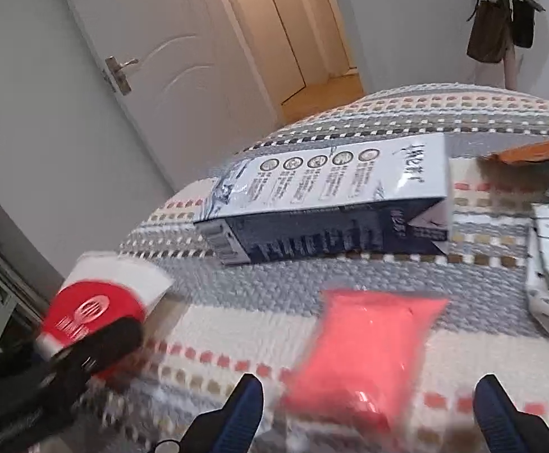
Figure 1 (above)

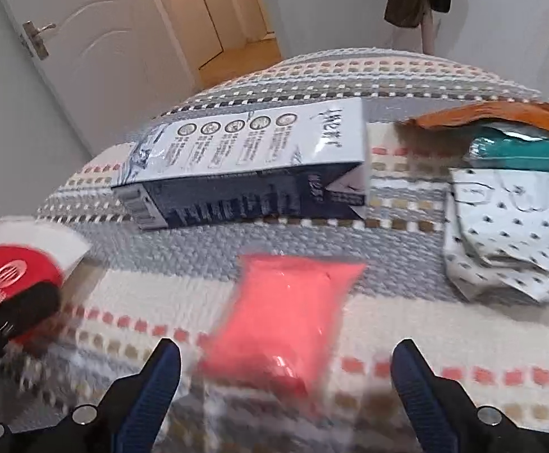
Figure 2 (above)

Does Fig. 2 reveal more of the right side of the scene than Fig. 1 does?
yes

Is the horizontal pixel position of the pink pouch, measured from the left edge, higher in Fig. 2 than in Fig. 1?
no

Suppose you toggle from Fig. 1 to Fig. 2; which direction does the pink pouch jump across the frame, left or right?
left

